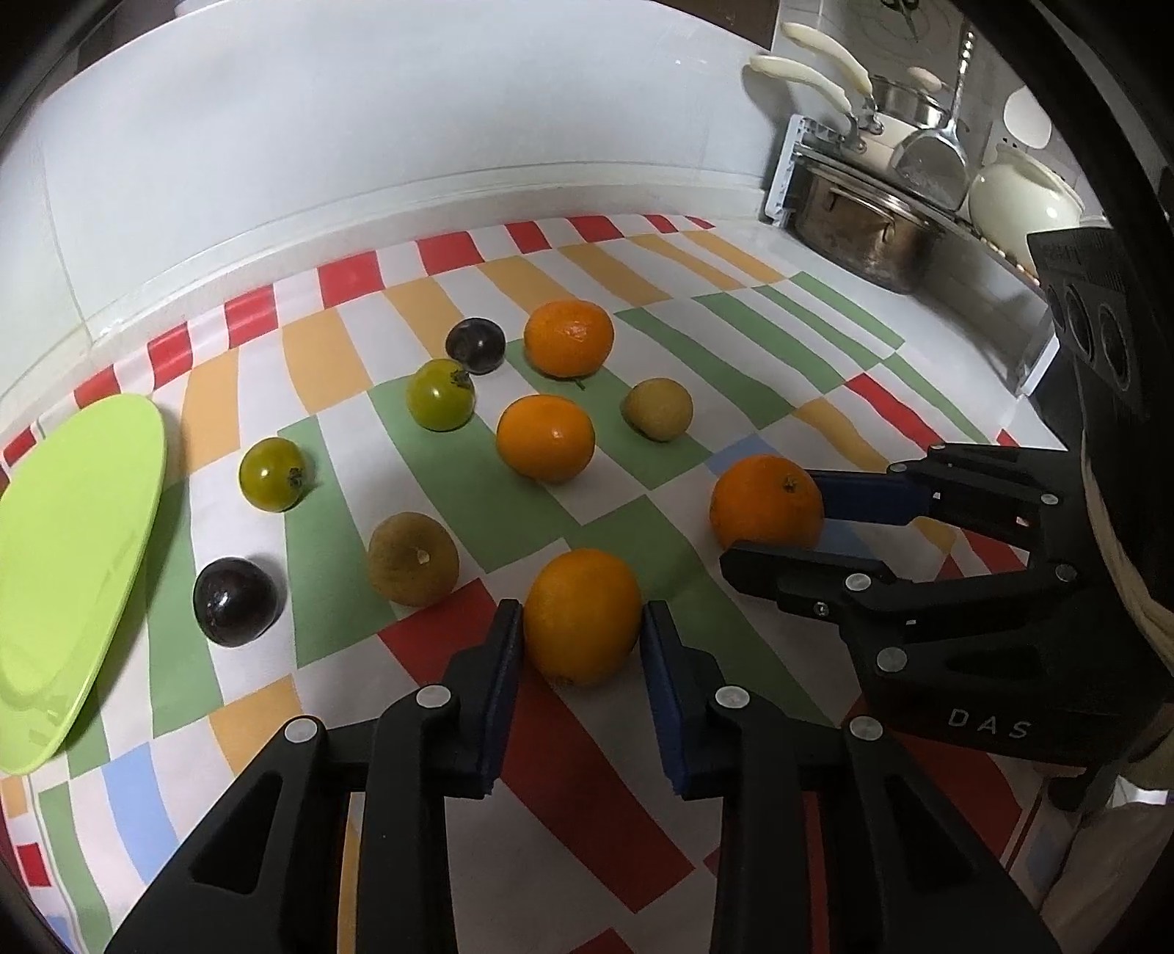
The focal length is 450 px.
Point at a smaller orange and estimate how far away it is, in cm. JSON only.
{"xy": [544, 432], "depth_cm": 14.9}
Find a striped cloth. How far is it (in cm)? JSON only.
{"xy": [580, 853], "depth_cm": 8.9}
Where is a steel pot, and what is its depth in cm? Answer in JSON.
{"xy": [853, 223], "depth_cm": 36.8}
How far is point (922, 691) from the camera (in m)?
0.062
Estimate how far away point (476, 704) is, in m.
0.077
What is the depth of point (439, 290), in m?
0.254
